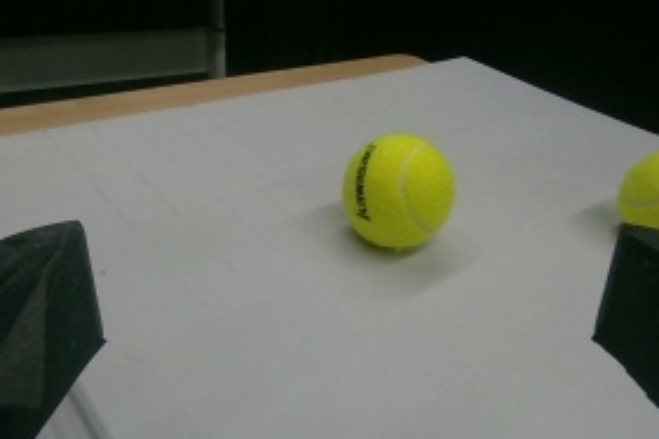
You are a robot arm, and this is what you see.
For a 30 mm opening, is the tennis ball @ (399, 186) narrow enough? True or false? false
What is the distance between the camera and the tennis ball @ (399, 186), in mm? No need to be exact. 275
